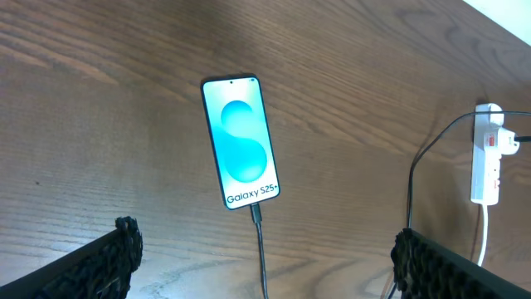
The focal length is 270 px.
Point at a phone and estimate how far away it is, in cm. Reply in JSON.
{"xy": [233, 100], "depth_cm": 32.8}
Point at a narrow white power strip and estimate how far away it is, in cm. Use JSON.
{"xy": [494, 144], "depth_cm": 50.8}
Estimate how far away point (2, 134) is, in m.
0.243
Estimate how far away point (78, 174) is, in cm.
26.7
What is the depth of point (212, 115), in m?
0.318
